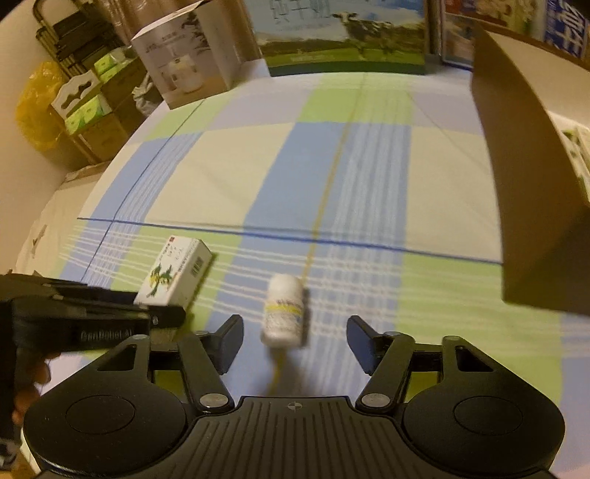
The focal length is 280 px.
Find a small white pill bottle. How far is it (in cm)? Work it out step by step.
Pixel: (284, 313)
Edge pixels: (283, 348), (288, 274)
Size in pixels = √((288 - 283)² + (348 - 274)²) = 74 px
Actual size ≈ 5.2 cm
Depth = focal length · actual size / size in pixels = 280 · 5.2 / 74 = 19.7 cm
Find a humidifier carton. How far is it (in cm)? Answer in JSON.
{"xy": [184, 55], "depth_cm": 35.7}
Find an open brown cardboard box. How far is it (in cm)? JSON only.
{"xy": [523, 184], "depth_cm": 14.4}
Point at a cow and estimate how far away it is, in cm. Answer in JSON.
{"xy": [367, 32], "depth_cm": 30.4}
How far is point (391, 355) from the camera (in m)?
0.078
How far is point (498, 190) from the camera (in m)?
0.203
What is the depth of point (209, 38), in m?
0.342
